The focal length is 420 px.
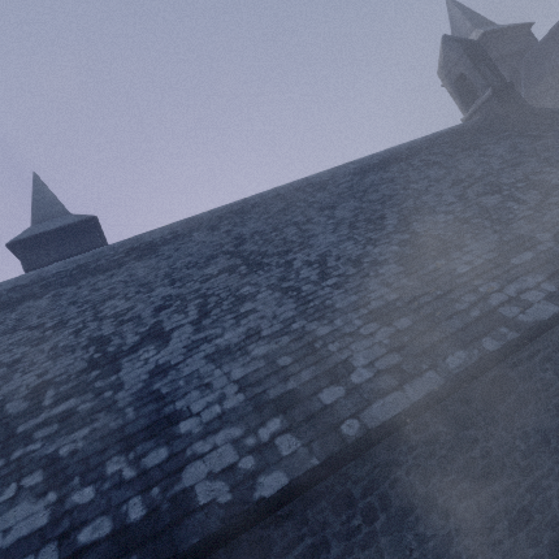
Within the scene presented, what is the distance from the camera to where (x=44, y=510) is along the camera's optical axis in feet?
17.0

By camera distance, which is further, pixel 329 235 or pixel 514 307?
pixel 329 235

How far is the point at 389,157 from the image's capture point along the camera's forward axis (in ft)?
46.5

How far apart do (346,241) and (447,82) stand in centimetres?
1247

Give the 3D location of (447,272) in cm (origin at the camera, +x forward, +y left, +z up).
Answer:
(769, -319, 16)

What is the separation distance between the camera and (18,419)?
263 inches

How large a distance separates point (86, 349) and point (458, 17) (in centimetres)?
2967

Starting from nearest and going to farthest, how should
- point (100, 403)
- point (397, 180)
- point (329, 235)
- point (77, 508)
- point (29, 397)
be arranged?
point (77, 508) < point (100, 403) < point (29, 397) < point (329, 235) < point (397, 180)

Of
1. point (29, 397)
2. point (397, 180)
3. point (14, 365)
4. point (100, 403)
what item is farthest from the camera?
point (397, 180)

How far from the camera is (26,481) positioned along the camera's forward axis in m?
5.59

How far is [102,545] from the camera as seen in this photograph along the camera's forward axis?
4.69 m

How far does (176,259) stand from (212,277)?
1775 millimetres

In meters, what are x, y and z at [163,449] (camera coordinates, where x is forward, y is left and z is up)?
(5.59, 1.49, -2.17)

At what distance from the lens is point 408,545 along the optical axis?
5060 millimetres

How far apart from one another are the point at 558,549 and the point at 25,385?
8344mm

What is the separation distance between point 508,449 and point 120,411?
5498 mm

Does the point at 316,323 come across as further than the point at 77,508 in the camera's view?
Yes

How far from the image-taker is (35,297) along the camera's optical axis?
10.5 m

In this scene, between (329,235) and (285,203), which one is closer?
(329,235)

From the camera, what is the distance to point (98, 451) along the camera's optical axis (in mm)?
5753

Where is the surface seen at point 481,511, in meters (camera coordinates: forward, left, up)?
(5.35, -2.59, -2.94)

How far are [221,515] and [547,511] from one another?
169 inches

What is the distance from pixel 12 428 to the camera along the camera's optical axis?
6.53 m
